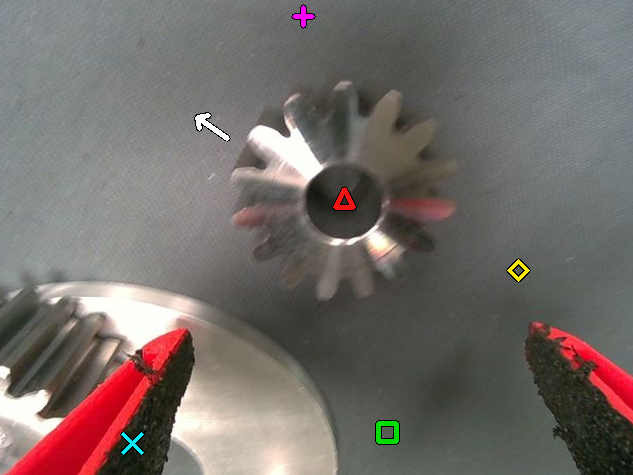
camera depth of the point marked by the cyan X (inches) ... 2.8
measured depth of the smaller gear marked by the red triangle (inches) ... 3.5
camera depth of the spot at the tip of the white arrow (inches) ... 3.6
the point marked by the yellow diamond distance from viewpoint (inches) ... 4.4
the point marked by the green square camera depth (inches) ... 5.4
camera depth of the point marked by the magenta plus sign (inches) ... 3.2
